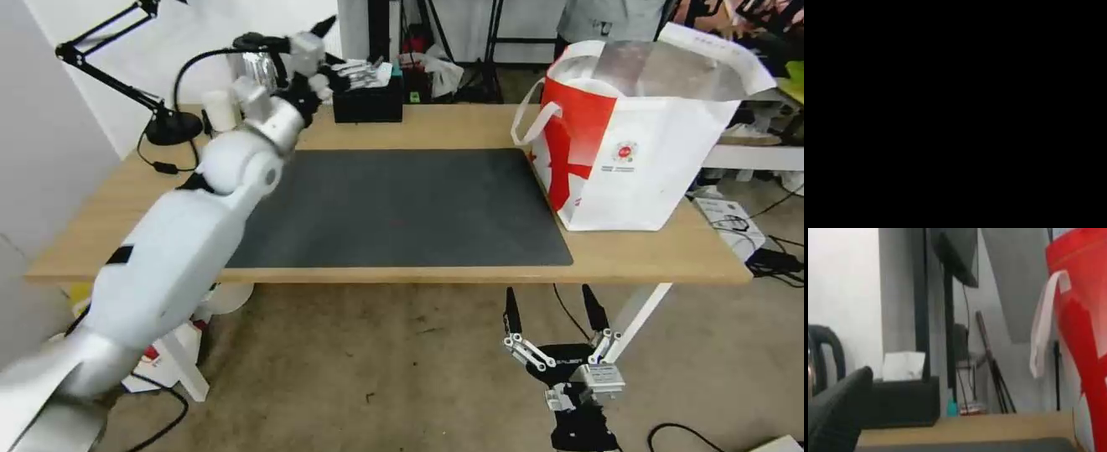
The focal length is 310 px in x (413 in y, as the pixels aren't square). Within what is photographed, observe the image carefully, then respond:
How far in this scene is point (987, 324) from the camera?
3.267 m

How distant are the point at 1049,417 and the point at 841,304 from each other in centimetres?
67.9

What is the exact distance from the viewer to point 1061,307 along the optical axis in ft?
1.526

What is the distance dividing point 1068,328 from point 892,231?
0.762 m

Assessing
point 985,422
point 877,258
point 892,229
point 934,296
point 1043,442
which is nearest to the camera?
point 1043,442

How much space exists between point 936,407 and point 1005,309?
1265 mm

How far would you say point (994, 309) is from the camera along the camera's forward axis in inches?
127.97

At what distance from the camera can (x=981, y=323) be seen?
3.009 meters

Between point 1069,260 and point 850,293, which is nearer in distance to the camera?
point 1069,260

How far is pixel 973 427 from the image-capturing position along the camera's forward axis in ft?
2.658

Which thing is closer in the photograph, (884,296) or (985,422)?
(985,422)

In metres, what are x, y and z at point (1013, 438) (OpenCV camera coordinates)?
(0.126, 0.166, 0.690)

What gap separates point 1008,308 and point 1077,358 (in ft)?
5.263

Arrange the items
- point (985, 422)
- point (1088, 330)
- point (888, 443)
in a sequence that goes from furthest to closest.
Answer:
point (985, 422) > point (888, 443) > point (1088, 330)

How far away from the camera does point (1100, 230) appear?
0.391 m

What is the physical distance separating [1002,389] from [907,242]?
219.5 cm

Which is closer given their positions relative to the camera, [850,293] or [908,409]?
[908,409]

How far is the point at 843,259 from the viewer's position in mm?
986

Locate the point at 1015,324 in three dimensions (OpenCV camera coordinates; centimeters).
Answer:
(39.3, -7.8, 208.5)

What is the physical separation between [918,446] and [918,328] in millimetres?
442

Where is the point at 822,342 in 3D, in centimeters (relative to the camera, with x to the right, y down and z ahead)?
(-39.0, 0.5, 92.1)

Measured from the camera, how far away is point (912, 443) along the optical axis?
0.712 m

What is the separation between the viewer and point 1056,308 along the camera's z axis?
0.481 metres
